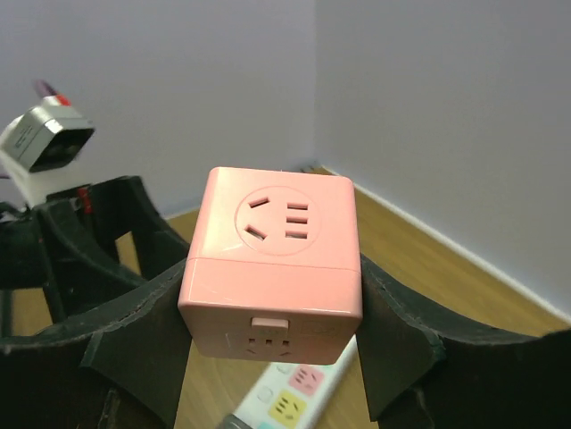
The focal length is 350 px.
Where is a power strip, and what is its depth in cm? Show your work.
Location: (288, 398)
Edges: (269, 366), (325, 405)
Apparent span = √((325 − 269)² + (405 − 366)²) = 68 px
Real span ≈ 8.3 cm
Depth = focal length × real span ÷ apparent span = 350 × 8.3 ÷ 68 = 42.7 cm
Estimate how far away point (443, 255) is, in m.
0.668
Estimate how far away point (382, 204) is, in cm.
81.0
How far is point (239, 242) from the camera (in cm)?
12.0
